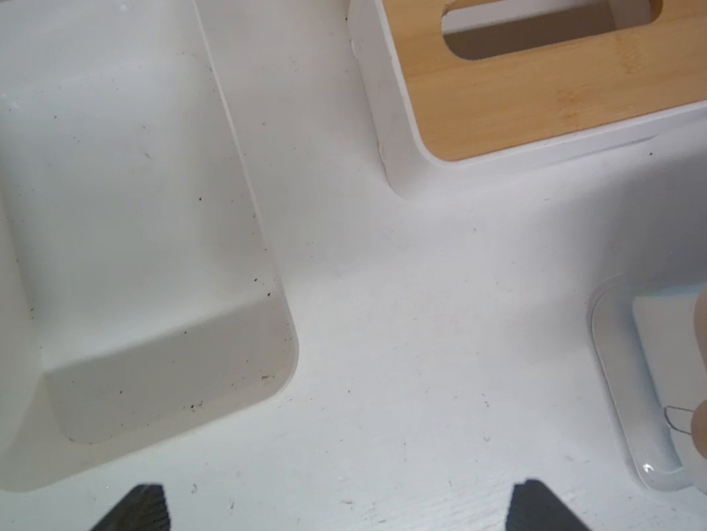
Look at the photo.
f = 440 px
Operator: the point at <606, 51> vs the point at <665, 249>, which is further away
Robot: The point at <665, 249>.
Operator: What's the distance between the point at <184, 314> and the point at <606, 51>, in m?
Robot: Around 0.242 metres.
Operator: What depth would a depth sensor at the camera report for the point at <55, 85>, in m?
Robot: Around 0.233 metres.
